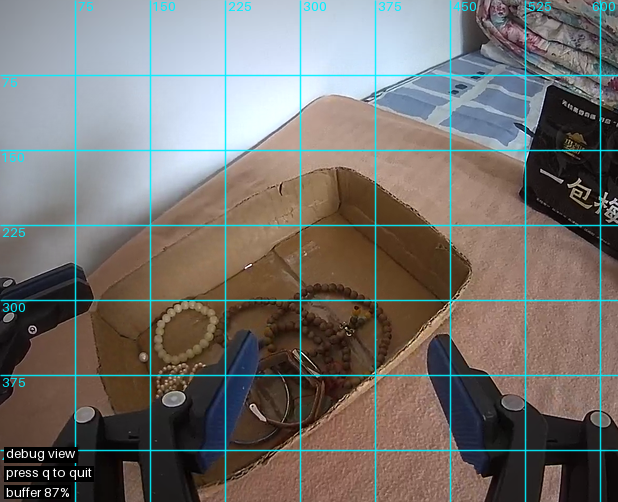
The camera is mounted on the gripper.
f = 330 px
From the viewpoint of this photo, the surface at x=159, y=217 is three hundred seventy-nine millimetres away.
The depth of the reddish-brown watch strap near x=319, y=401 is two hundred seven millimetres.
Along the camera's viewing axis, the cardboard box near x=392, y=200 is two hundred sixty-one millimetres out.
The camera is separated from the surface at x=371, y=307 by two hundred fifty-six millimetres.
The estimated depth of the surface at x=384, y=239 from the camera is two hundred ninety-three millimetres.
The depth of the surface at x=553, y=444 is fifty-three millimetres.
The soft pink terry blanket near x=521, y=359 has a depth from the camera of two hundred fourteen millimetres.
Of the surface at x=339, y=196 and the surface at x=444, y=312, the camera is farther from the surface at x=339, y=196.
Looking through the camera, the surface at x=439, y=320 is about one hundred ninety-six millimetres away.
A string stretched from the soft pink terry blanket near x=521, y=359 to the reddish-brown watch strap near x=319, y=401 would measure one hundred sixty-seven millimetres.
